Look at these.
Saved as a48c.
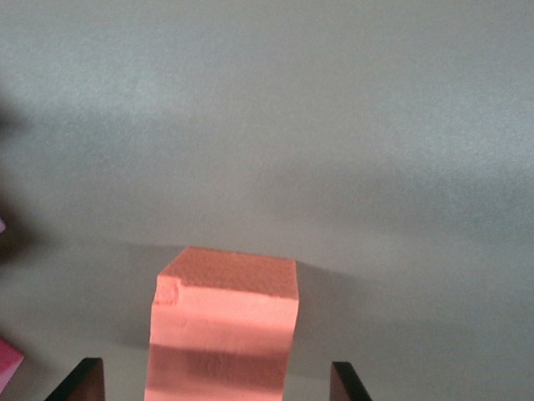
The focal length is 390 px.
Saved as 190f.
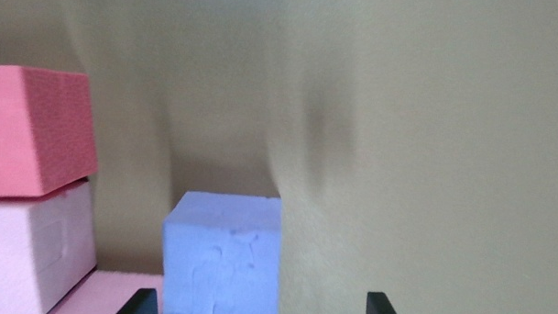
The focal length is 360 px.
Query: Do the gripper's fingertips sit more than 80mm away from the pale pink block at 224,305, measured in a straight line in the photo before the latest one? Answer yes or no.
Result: No.
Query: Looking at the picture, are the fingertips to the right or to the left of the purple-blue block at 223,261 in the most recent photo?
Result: Right.
